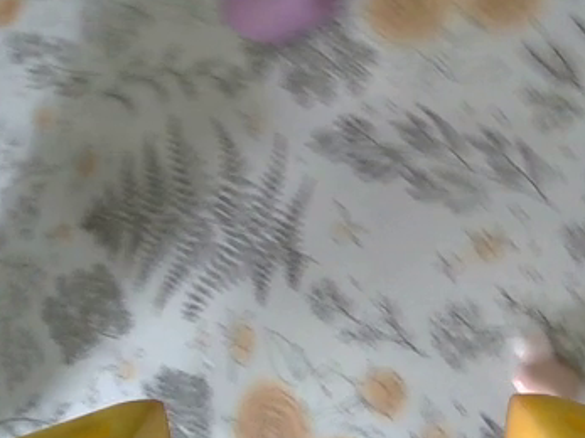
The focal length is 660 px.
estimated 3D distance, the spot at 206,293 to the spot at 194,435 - 65 millimetres
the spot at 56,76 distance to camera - 419 millimetres
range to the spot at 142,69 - 370 millimetres
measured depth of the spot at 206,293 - 320 millimetres
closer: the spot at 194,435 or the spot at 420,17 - the spot at 420,17
